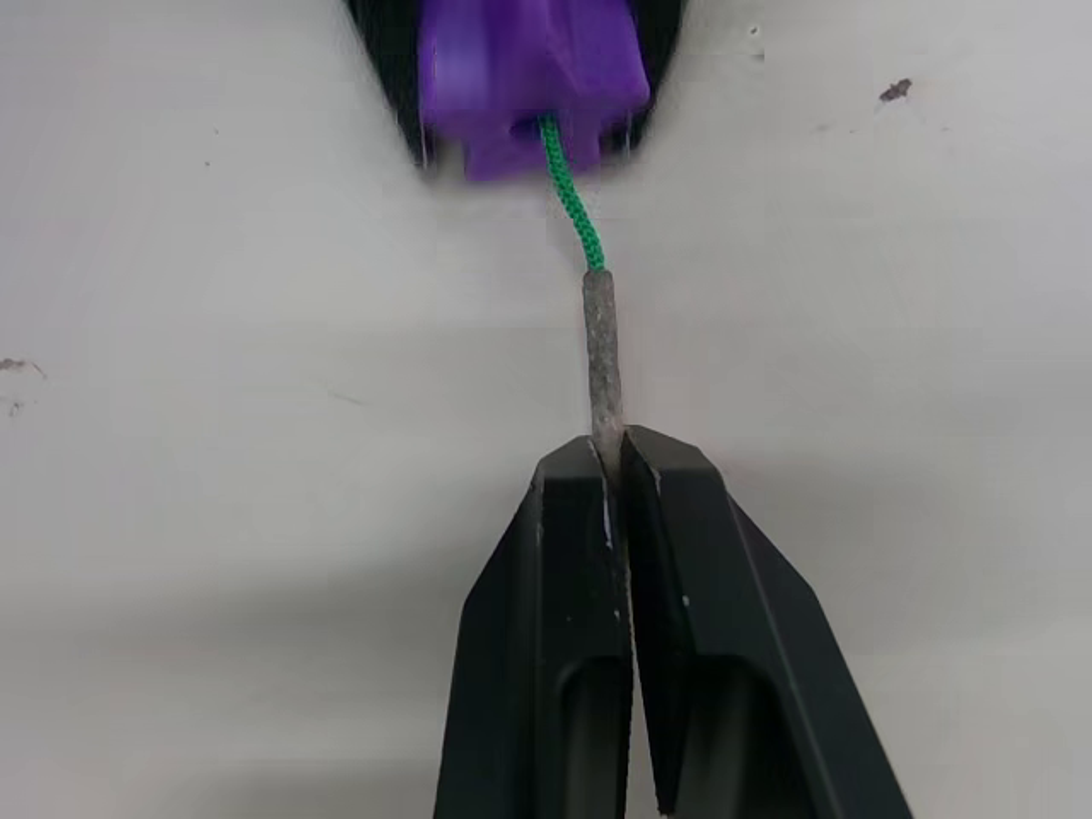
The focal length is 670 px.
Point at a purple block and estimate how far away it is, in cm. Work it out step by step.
Position in the image: (502, 63)
Edge pixels: (420, 90), (647, 90)
Apparent size = 647 − 420 = 227 px
Actual size ≈ 3.3 cm
Distance from the camera = focal length × actual size ÷ apparent size = 670 × 3.3 ÷ 227 = 9.7 cm
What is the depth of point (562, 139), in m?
0.104
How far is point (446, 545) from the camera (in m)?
0.096
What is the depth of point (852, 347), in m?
0.107
